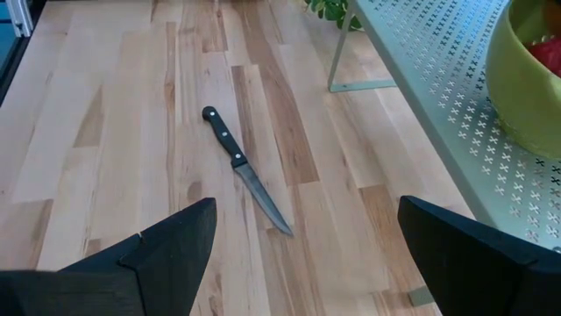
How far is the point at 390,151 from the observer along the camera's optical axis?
0.393 m

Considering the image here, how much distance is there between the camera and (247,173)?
0.351m

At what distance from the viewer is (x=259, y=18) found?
1.793 ft

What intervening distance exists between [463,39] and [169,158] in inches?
14.12

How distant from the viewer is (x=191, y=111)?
1.326 ft

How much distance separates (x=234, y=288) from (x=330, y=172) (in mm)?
178

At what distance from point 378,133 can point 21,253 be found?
44.0 cm

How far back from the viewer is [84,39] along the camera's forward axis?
473mm

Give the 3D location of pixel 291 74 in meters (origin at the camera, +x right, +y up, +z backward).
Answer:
(0.009, 0.139, -0.465)

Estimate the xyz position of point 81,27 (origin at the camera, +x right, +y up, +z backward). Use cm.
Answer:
(-35.6, 22.9, -49.0)

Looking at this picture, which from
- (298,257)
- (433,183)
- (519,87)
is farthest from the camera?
(433,183)

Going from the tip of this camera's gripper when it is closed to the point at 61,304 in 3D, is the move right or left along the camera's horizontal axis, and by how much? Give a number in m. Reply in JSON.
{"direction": "left", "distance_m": 0.043}

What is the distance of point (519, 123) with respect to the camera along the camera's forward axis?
0.603ft

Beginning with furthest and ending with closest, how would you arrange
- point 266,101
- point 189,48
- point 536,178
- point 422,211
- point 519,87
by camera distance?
point 189,48 > point 266,101 > point 536,178 > point 519,87 > point 422,211

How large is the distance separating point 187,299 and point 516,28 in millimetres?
264

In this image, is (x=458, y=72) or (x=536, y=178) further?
(x=458, y=72)

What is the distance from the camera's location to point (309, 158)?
376mm

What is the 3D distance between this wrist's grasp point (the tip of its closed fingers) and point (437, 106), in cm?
18.0

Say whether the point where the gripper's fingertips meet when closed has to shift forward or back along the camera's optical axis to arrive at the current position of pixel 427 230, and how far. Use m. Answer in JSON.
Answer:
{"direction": "back", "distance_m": 0.020}

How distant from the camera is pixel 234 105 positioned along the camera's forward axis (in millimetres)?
417

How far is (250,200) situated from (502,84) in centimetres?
25.8

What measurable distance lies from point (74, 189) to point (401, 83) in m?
0.371

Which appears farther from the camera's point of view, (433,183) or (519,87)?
(433,183)

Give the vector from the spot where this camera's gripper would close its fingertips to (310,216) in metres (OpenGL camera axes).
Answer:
(0.018, -0.048, -0.223)

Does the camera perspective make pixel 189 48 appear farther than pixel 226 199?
Yes

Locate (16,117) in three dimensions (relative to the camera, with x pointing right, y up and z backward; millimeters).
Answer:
(-360, 56, -375)

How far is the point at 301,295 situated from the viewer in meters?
0.285
